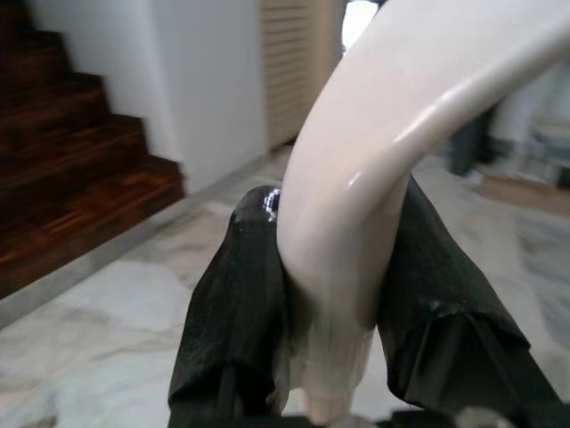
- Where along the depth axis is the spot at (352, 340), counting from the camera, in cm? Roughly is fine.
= 8
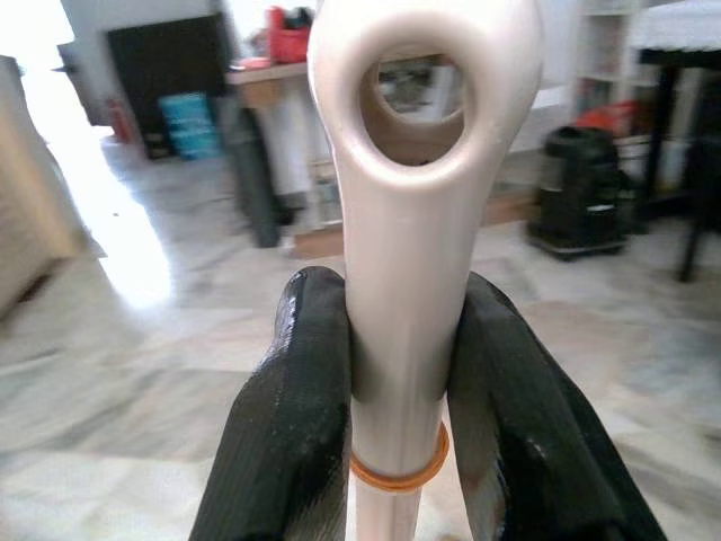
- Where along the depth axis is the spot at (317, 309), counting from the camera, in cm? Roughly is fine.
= 8
